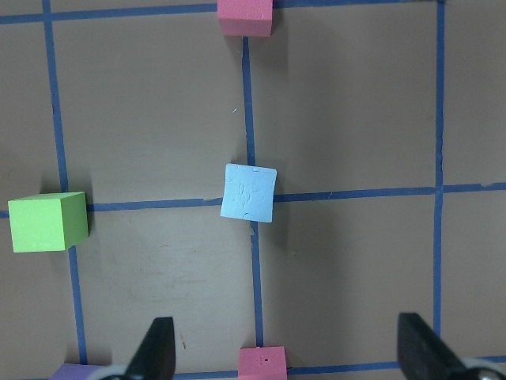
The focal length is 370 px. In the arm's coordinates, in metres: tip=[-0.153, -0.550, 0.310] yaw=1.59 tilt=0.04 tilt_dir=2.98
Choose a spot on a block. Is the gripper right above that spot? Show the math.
Block: pixel (48, 222)
Going straight down, the gripper lands at: (264, 219)
Error right in the picture ≈ -0.243 m
Error up in the picture ≈ 0.011 m
Picture right, in the arm's axes = (cos(yaw), sin(yaw)) = (cos(1.59), sin(1.59)) = (-0.019, 1.000)
Picture up, in the arm's axes = (-sin(yaw), cos(yaw)) = (-1.000, -0.019)
Move = error right × picture right + error up × picture up = -0.243 × (-0.019, 1.000) + 0.011 × (-1.000, -0.019) = (-0.006, -0.243) m
Goal = tip + move = (-0.153, -0.550) + (-0.006, -0.243) = (-0.159, -0.793) m
Distance to move = √((-0.006)² + (-0.243)²) = 0.243 m
Lined up (within 0.02 m)? 0.243 ≥ 0.02, so no
